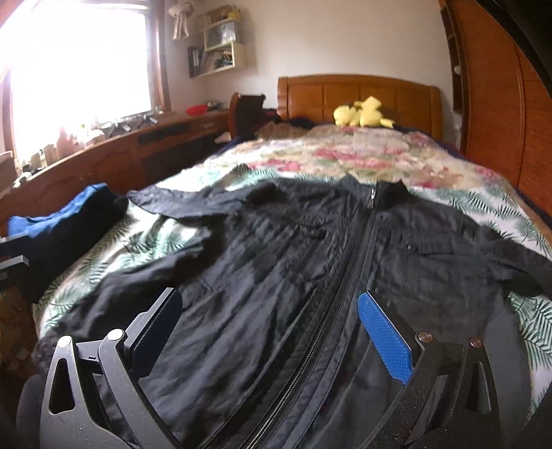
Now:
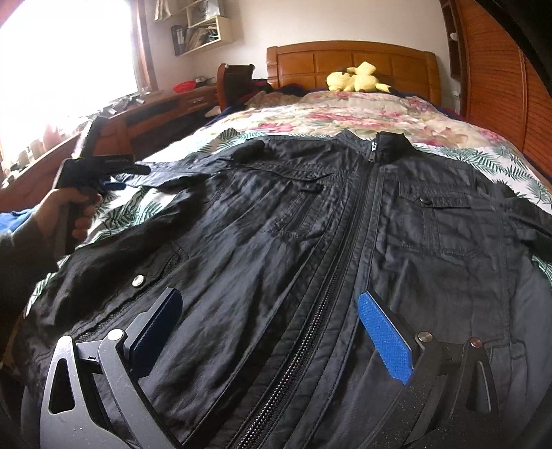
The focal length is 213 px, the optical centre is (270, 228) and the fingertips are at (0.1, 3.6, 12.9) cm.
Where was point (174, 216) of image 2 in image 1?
[198, 252]
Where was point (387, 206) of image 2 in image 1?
[379, 252]
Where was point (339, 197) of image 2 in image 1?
[339, 243]
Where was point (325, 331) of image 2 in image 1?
[322, 352]
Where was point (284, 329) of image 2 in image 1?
[292, 350]
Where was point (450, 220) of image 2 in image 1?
[432, 265]
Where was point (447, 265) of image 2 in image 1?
[422, 304]
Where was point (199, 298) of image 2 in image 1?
[227, 325]
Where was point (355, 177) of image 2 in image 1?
[354, 224]
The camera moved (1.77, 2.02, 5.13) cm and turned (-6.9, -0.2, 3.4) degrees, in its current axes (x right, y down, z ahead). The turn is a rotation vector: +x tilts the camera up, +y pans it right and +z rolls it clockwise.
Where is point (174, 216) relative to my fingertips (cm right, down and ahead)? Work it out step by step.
In image 1: (198, 252)
Lens distortion: too large to triangulate
Depth by eye ≈ 24.7 cm
Right of the camera ≈ -12.0 cm
Down from the camera ≈ -1.6 cm
Offset = (right, down, depth) − fingertips = (-12.0, -1.6, 24.7) − (0.1, 3.6, 12.9) = (-12.1, -5.2, 11.8) cm
Between the fingers? no
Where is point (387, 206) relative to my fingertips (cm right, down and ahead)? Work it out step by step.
In image 1: (379, 252)
Lens distortion: too large to triangulate
Depth by eye ≈ 23.4 cm
Right of the camera ≈ 14.6 cm
Down from the camera ≈ -2.8 cm
Offset = (right, down, depth) − fingertips = (14.6, -2.8, 23.4) − (0.1, 3.6, 12.9) = (14.5, -6.4, 10.5) cm
Between the fingers? no
